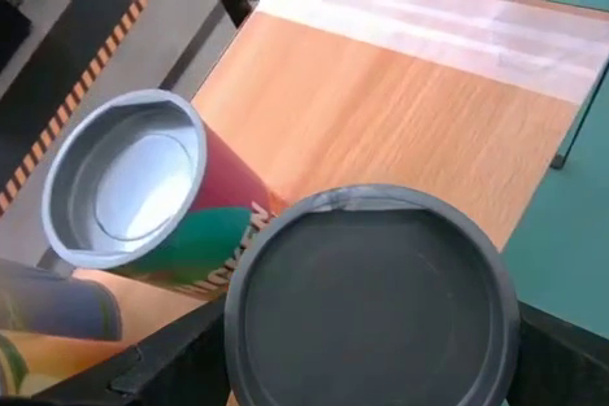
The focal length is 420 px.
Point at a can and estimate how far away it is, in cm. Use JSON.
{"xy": [159, 205], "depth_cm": 13.8}
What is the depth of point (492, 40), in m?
0.205
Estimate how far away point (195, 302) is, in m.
0.210
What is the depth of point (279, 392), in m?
0.097
